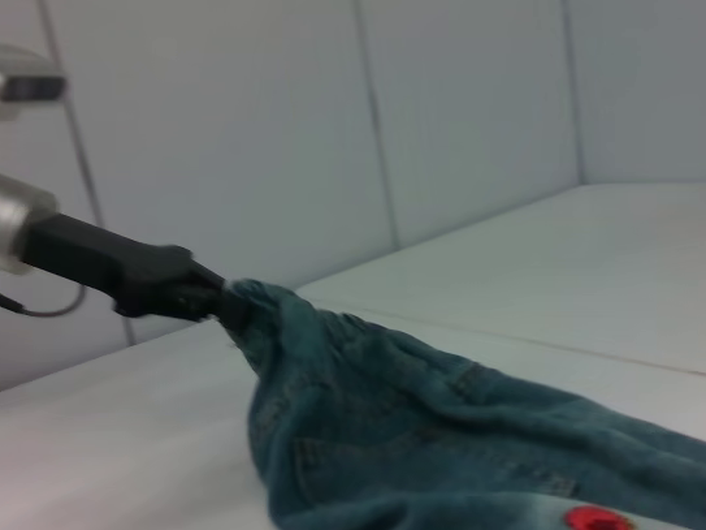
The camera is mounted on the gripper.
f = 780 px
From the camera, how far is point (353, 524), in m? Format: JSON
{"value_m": 0.376}

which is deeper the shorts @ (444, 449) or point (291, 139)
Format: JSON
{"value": "point (291, 139)"}

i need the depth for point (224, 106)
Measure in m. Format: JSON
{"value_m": 0.887}

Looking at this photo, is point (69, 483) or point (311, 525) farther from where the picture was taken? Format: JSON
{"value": "point (69, 483)"}

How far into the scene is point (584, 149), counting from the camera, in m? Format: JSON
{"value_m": 1.166}

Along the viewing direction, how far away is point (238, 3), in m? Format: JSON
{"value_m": 0.877}

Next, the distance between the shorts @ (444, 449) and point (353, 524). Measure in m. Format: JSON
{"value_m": 0.108}

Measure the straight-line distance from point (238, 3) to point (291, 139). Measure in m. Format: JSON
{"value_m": 0.161}

